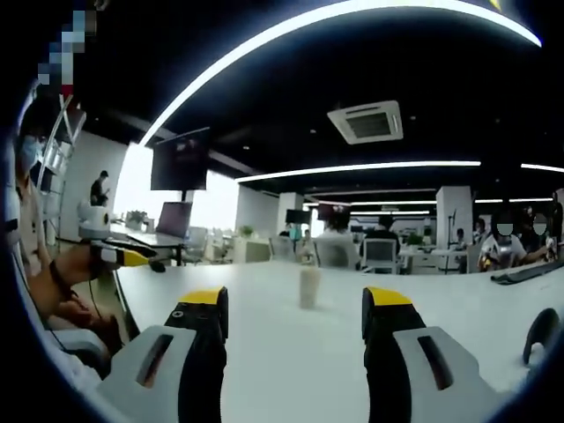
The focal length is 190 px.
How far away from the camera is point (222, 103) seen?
260.2cm

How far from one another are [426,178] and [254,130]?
4.366 meters

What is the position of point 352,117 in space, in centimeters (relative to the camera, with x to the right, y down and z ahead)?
(84.1, -121.2, 226.1)

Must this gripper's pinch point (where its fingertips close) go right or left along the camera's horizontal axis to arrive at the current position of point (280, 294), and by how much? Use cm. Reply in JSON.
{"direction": "left", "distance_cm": 5.3}

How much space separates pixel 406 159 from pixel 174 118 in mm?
4786

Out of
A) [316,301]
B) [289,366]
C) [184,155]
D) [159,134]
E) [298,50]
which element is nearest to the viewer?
[289,366]

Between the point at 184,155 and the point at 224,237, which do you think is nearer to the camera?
the point at 184,155

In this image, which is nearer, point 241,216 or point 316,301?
point 316,301

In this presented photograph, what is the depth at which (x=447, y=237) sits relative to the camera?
3561 millimetres

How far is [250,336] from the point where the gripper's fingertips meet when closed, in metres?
0.324

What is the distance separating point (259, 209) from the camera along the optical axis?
253.65 inches

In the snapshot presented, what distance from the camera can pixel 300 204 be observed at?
617.7 centimetres

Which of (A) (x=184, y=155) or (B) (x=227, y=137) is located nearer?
(A) (x=184, y=155)

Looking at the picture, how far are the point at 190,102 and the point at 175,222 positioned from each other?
8.730ft

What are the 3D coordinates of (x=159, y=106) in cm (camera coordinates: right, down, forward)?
(-243.8, -183.8, 241.8)

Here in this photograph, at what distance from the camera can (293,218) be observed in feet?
14.831

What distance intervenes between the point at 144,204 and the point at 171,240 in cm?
417.8

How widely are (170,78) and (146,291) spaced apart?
2.950 meters

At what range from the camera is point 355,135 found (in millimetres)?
2675

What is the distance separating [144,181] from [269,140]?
3470mm

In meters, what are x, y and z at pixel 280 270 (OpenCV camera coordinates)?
(-0.070, 0.410, 1.145)

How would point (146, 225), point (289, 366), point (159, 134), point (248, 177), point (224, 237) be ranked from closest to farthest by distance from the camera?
point (289, 366)
point (146, 225)
point (159, 134)
point (224, 237)
point (248, 177)

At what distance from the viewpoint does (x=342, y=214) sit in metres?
1.863

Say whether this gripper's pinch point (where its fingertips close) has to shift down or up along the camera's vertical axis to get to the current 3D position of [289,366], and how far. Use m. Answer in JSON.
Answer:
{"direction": "down", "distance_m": 0.223}

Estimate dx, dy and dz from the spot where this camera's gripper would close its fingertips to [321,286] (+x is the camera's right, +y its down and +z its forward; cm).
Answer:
(12.5, 31.7, 66.9)

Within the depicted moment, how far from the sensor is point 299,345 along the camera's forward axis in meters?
0.312

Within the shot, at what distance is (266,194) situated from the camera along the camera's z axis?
6.706m
